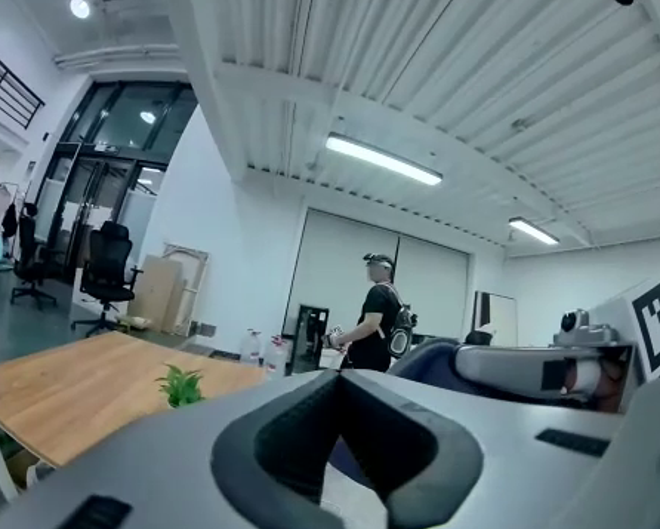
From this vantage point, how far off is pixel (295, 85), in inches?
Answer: I'd estimate 61.2in.
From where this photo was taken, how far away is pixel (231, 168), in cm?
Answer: Roughly 290.6cm from the viewpoint.
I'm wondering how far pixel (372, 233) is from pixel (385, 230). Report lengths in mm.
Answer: Around 288mm.
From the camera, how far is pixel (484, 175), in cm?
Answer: Roughly 196.4cm.
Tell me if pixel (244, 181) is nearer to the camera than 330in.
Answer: yes
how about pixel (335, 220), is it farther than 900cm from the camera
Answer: no
